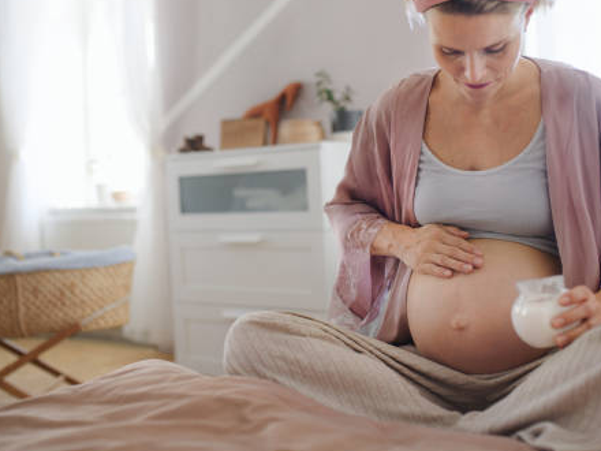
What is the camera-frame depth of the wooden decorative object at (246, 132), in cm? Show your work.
Edges: (219, 135), (268, 131)
Physical size across the view ≈ 22.4 cm
Size in the image = sqrt((268 - 219)^2 + (135 - 131)^2) = 49 px
Focal length ≈ 620 px
Distance = focal length * physical size / size in the image = 620 * 22.4 / 49 = 283.4 cm
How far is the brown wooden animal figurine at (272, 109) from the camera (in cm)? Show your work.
Edges: (301, 82), (269, 143)
Physical size across the view ≈ 32.6 cm
Size in the image = sqrt((301 - 269)^2 + (143 - 82)^2) = 69 px
Distance = focal length * physical size / size in the image = 620 * 32.6 / 69 = 292.9 cm
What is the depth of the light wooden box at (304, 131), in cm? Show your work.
Edges: (277, 132), (325, 130)
Physical size across the view ≈ 19.9 cm
Size in the image = sqrt((325 - 277)^2 + (132 - 130)^2) = 48 px
Distance = focal length * physical size / size in the image = 620 * 19.9 / 48 = 257.0 cm
